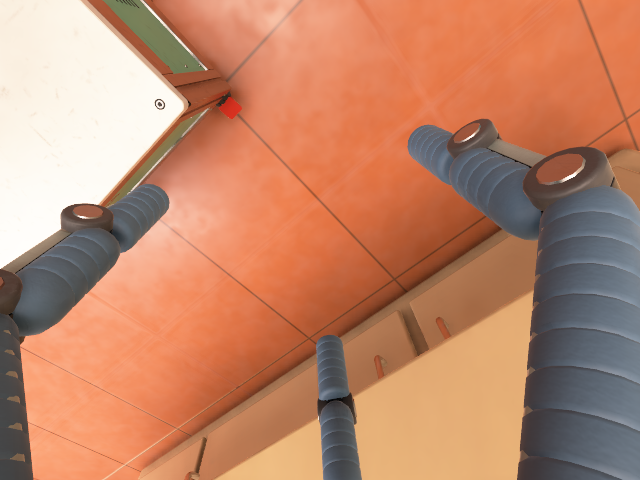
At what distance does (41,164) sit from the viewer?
37.9 cm

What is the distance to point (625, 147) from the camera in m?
0.73

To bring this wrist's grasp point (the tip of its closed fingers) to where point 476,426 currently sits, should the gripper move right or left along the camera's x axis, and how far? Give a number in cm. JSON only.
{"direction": "right", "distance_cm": 10.3}

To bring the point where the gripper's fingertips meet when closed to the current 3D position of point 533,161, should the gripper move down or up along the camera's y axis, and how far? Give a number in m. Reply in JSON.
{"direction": "up", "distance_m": 0.019}

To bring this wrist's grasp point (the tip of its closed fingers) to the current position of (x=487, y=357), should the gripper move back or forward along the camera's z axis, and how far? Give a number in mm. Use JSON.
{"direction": "forward", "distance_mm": 59}

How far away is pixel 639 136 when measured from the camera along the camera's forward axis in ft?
2.37

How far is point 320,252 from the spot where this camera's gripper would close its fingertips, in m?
0.66

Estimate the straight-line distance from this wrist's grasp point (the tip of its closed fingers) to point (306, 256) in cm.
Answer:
66.2

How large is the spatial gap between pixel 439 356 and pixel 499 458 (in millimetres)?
76

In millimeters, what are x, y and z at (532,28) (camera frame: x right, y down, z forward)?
(393, -391, 615)

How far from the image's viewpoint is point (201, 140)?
0.68 m

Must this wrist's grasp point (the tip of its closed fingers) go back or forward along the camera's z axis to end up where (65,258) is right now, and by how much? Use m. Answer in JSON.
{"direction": "back", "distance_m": 0.073}

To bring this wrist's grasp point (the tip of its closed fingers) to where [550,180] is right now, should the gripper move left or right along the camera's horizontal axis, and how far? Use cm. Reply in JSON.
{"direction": "right", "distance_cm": 5.5}

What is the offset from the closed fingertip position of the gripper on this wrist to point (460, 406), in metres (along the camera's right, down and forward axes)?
(0.100, 0.108, 0.050)

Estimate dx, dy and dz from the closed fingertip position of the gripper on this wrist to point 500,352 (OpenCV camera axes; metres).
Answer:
(0.129, 0.075, 0.056)

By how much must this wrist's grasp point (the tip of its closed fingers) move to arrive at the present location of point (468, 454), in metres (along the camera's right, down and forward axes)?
(0.095, 0.126, 0.028)

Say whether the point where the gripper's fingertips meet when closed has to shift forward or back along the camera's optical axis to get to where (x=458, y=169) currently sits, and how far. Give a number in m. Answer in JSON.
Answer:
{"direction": "back", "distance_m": 0.067}

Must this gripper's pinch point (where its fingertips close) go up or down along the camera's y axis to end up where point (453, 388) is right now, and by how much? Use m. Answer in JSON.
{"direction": "down", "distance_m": 0.102}

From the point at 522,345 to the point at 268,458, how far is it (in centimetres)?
23.6
